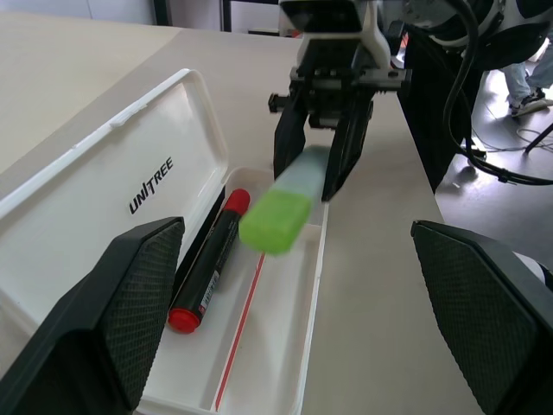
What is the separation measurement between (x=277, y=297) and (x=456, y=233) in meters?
0.143

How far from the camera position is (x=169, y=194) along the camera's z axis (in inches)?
7.95

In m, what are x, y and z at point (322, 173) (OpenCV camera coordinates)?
(0.026, -0.020, 0.189)

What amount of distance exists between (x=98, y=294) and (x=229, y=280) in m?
0.160

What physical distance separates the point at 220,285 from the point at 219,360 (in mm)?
49

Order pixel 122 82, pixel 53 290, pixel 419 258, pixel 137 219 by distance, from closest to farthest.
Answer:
pixel 419 258 < pixel 53 290 < pixel 137 219 < pixel 122 82

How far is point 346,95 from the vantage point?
21.0 centimetres

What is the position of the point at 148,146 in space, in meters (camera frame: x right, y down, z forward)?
(-0.069, -0.034, 0.186)

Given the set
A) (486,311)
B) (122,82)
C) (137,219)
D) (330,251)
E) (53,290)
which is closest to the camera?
(486,311)

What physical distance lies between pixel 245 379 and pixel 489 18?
341mm

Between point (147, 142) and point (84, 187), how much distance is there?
47mm

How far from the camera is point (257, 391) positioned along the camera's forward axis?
0.165m

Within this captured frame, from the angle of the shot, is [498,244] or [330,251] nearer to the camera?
[498,244]

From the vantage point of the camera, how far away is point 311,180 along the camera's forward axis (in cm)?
18.0

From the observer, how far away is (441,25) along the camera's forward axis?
27.9 cm

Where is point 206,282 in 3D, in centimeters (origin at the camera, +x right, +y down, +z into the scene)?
(-4.1, 4.3, 20.1)

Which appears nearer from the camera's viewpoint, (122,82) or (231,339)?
(231,339)

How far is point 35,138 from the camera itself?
0.352m

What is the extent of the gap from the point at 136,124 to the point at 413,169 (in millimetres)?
261

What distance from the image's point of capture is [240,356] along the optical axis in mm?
179

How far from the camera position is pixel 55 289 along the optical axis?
0.135m

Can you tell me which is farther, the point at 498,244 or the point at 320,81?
the point at 320,81

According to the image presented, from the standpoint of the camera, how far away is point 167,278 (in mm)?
88
